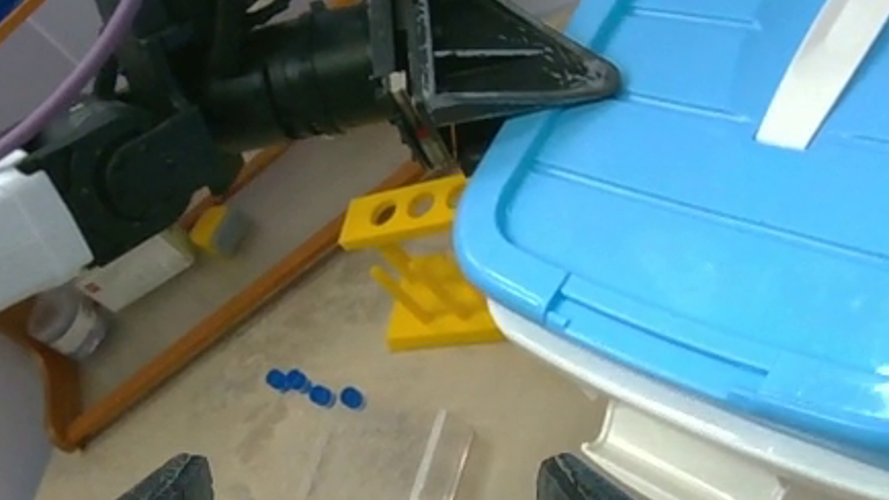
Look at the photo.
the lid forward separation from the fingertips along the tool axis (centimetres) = 13.8
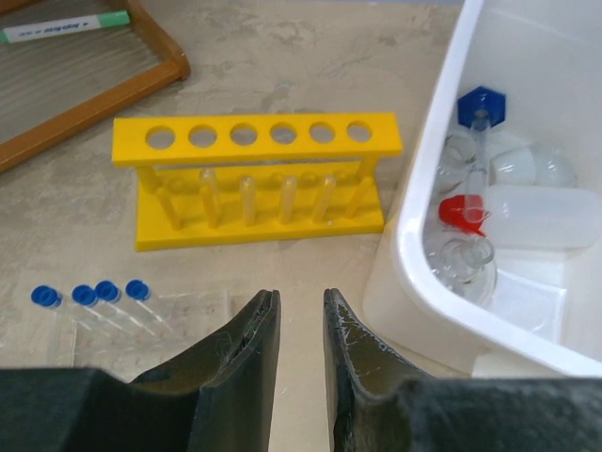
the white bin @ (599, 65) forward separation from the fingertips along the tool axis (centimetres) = 28.8
